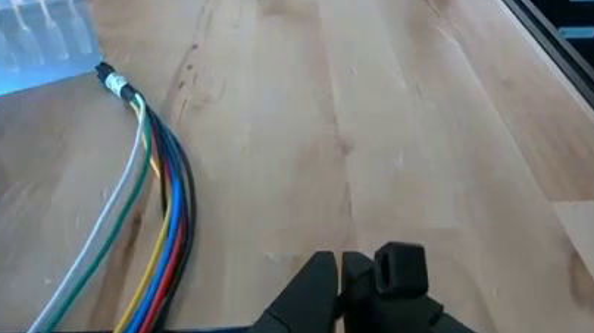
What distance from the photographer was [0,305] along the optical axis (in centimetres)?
17.1

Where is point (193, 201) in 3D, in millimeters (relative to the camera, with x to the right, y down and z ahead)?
(-46, 16, 211)

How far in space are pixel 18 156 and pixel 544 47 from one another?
32.1 centimetres

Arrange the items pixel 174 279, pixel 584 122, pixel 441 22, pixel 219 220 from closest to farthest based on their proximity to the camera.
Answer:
pixel 174 279, pixel 219 220, pixel 584 122, pixel 441 22

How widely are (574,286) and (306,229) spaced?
0.105 m

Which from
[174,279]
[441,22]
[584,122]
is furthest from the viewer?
[441,22]

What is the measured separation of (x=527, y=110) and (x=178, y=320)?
0.698ft

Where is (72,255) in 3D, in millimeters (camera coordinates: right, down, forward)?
(-91, 36, 189)

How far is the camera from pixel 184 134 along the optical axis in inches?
9.86

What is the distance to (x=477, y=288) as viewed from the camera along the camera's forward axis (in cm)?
17.7

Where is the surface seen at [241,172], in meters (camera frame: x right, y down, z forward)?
(-0.026, 0.003, 0.227)

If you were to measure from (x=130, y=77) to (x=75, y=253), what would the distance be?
138 mm

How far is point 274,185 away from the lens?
22.0cm

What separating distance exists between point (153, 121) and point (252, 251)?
3.95 inches

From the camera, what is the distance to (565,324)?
0.543ft

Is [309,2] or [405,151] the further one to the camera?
[309,2]

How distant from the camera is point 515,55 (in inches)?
12.27

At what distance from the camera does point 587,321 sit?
16.7 centimetres

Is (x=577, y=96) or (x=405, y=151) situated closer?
(x=405, y=151)

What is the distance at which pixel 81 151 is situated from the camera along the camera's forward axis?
23.9 cm

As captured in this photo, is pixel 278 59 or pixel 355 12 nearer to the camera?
pixel 278 59

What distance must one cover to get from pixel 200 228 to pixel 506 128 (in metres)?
0.166

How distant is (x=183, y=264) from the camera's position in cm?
18.5
